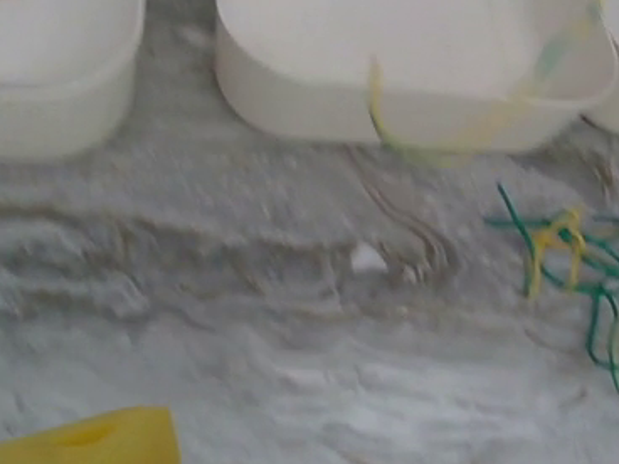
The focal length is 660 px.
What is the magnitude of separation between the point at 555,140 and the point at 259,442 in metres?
0.29

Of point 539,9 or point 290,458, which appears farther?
point 539,9

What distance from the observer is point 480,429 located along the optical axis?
36.0 centimetres

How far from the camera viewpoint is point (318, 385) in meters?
0.35

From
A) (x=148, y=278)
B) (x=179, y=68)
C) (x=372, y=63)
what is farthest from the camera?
(x=372, y=63)

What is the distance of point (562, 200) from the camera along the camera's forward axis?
43.9 centimetres

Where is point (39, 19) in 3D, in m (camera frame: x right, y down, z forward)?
(-0.160, -0.128, 0.408)

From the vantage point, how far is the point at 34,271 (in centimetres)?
35.0

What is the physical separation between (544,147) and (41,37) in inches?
13.15

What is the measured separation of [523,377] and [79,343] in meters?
0.24

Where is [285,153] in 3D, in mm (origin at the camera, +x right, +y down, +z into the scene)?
(-14, -48, 410)

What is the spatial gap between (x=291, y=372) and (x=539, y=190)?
0.21 m

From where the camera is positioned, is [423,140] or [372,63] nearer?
[423,140]

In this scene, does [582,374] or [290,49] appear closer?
[582,374]

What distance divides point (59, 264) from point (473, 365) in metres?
0.23

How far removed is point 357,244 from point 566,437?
0.535ft

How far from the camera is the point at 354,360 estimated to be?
0.36 meters

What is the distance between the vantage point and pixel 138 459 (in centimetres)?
8.7

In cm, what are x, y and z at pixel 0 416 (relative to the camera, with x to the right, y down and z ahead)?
(-13.8, 8.3, 32.0)

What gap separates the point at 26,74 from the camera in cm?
39.1

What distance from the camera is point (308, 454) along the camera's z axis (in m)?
0.34

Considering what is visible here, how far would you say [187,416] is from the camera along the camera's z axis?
335 millimetres

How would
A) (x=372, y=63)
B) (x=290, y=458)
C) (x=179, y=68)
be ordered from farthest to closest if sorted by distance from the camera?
(x=372, y=63) > (x=179, y=68) > (x=290, y=458)
